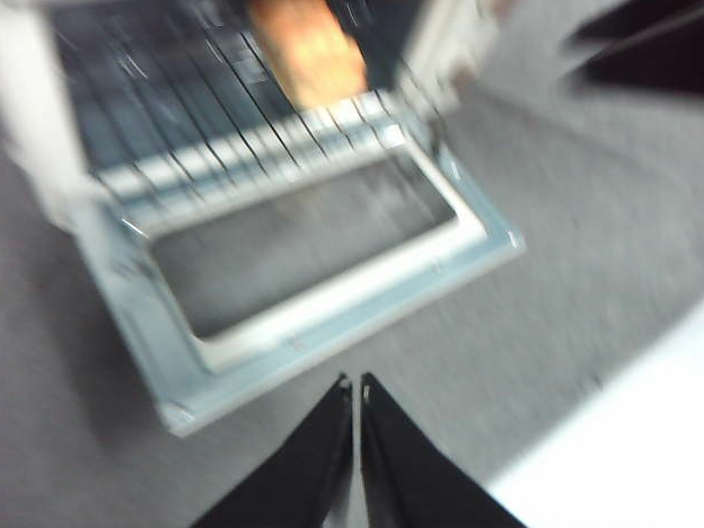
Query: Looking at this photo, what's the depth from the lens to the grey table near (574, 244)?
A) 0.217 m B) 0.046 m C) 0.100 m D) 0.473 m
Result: D
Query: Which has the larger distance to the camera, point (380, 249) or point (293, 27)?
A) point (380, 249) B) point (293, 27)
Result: A
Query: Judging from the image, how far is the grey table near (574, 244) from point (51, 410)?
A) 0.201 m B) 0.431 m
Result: B
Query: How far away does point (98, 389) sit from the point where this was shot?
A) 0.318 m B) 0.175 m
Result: A
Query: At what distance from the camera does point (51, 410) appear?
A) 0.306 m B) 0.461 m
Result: A
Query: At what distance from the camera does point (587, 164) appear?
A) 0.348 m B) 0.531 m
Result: B
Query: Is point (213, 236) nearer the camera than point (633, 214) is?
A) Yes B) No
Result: A
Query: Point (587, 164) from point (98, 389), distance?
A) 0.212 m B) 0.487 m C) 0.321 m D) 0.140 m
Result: B
